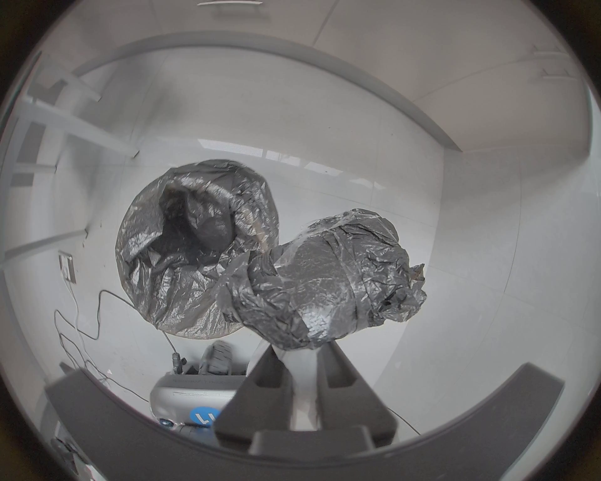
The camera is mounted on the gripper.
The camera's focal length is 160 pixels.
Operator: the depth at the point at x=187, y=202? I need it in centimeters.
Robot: 19.0 cm
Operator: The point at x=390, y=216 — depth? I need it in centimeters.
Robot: 56.2 cm
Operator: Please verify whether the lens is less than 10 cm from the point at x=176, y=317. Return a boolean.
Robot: false
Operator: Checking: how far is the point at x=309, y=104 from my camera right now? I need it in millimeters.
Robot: 409 mm
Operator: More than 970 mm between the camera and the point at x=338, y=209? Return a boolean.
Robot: false
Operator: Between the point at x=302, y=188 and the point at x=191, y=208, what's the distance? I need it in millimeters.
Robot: 318 mm
